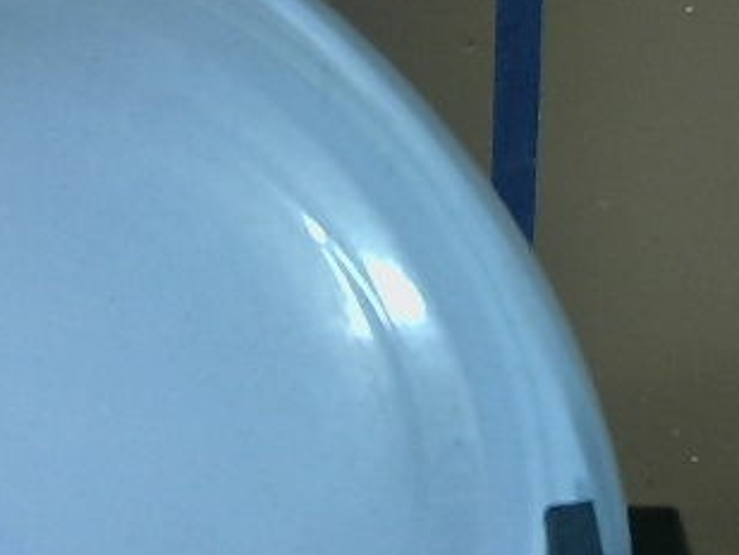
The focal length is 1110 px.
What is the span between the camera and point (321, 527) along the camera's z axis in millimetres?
202

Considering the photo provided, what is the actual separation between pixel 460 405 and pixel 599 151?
8.2 cm

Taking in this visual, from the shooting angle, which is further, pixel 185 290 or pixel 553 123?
pixel 553 123

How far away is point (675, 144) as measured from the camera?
23.4 cm

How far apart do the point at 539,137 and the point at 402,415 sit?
0.267 ft

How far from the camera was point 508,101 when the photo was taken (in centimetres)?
24.0

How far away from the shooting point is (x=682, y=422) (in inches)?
10.22

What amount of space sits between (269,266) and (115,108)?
0.116 ft

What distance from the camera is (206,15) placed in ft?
0.577

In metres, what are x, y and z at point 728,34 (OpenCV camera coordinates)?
(0.074, -0.050, 0.222)

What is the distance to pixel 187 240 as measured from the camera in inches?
7.45

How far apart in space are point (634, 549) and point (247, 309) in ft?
0.254

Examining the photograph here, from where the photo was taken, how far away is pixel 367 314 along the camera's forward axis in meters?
0.187

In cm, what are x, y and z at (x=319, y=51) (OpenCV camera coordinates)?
(-0.8, -3.5, 17.5)

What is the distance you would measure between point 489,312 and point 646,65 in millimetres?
84

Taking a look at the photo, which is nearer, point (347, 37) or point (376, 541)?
point (347, 37)

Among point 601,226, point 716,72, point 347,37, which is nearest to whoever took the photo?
point 347,37

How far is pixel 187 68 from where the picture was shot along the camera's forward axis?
18.0cm

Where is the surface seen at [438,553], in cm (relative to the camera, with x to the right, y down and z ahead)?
(1.2, 4.7, 19.5)

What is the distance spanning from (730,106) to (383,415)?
10.2 centimetres

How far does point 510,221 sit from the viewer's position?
0.245 metres

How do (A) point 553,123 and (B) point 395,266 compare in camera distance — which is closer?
(B) point 395,266

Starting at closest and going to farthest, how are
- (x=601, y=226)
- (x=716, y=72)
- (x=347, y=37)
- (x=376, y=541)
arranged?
(x=347, y=37) < (x=376, y=541) < (x=716, y=72) < (x=601, y=226)
